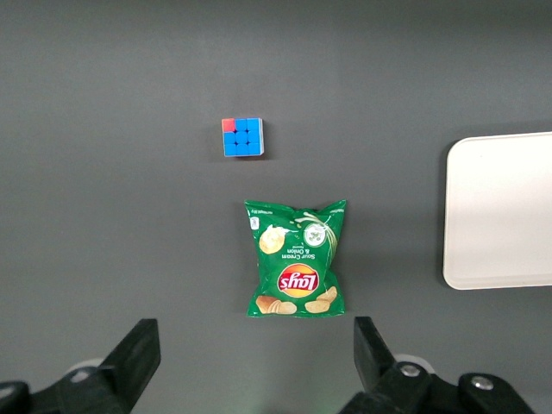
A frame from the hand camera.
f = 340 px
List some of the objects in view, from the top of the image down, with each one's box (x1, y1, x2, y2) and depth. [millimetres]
1. blue puzzle cube: [222, 118, 264, 157], 495 mm
2. white tray: [443, 133, 552, 290], 562 mm
3. green chip bag: [245, 200, 346, 317], 533 mm

